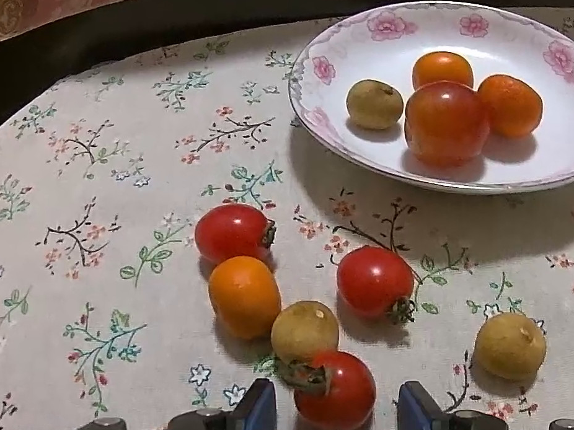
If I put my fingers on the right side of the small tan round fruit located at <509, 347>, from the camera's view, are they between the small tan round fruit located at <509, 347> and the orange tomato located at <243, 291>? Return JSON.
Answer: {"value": "no"}
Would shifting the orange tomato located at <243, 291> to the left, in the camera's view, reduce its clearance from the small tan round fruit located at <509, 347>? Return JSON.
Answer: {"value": "no"}
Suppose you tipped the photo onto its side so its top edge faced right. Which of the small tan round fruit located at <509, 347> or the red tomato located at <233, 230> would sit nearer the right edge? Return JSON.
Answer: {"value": "the red tomato"}
